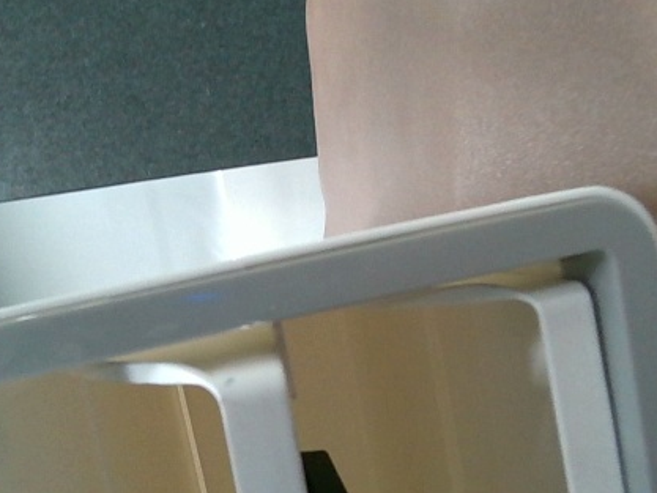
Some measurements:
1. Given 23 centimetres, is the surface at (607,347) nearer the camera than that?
Yes.
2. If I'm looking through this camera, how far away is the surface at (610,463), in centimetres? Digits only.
12.6
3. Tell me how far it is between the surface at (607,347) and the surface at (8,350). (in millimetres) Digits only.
116
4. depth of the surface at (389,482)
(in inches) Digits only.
12.0
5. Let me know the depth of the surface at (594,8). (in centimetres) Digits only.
14.8
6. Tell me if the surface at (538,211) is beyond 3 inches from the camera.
Yes.
